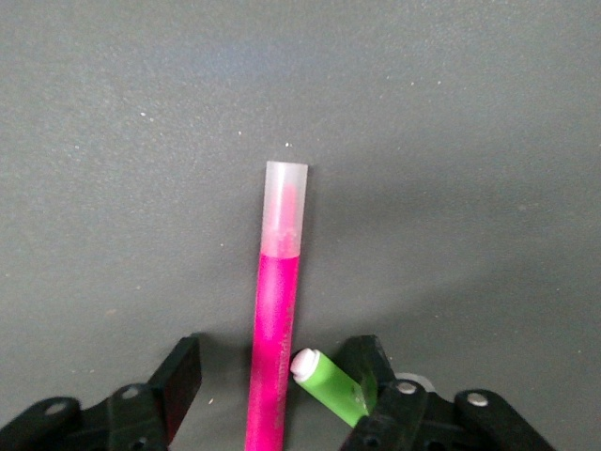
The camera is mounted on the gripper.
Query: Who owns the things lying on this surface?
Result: I can't tell from the photo.
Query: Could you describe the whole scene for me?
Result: A bright pink marker with a see-through cap lies on a plain grey surface dotted with small pale specks. Beside it is a shorter-looking green object with a pale rounded end, partly hidden by a black gripper finger. Two black gripper fingers reach in from the bottom of the picture.
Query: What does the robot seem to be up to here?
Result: Possibly picking up markers
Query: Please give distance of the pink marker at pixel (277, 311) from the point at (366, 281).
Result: roughly 4.0cm
